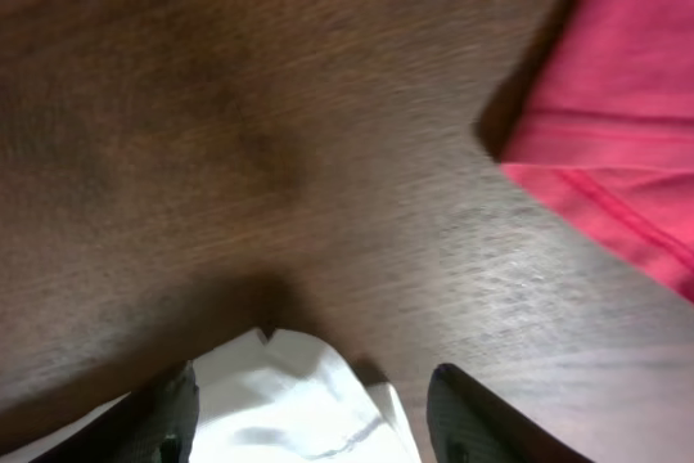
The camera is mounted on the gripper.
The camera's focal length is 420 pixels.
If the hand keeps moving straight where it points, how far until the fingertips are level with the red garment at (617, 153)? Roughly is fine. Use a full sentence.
Counting only the direction the gripper points, the red garment is ahead of the jaw tips by 5 cm.
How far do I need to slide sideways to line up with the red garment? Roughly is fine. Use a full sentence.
In the left-right direction, the red garment is displaced from the claw by 9 cm right.
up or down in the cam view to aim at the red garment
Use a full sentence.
To point right at the red garment, the image-frame shift for the gripper is up.
